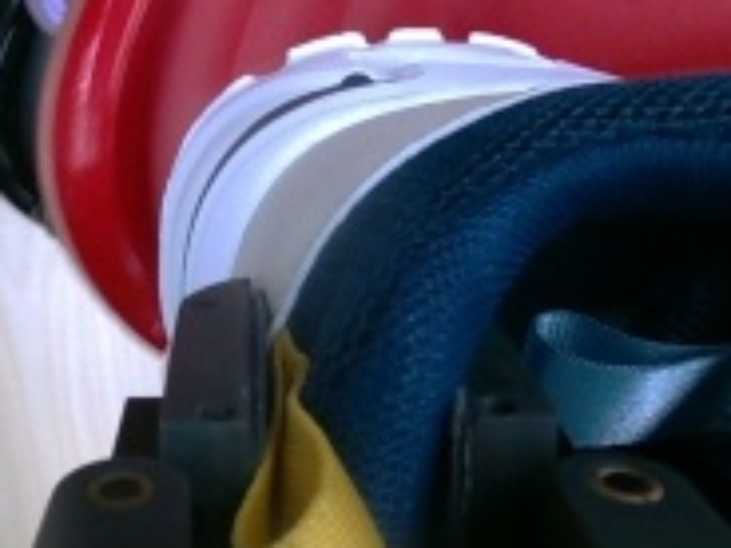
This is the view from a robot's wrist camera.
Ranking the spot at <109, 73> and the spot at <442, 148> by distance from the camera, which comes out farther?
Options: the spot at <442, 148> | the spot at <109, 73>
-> the spot at <109, 73>
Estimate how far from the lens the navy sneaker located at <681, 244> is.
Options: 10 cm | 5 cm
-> 10 cm
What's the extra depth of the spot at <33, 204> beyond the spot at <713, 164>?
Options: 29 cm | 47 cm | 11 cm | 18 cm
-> 29 cm
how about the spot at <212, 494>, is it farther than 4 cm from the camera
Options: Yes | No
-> Yes
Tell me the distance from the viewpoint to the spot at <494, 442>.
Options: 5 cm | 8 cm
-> 8 cm
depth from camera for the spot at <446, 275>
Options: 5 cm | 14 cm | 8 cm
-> 8 cm
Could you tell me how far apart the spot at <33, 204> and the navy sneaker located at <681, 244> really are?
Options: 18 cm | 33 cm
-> 33 cm
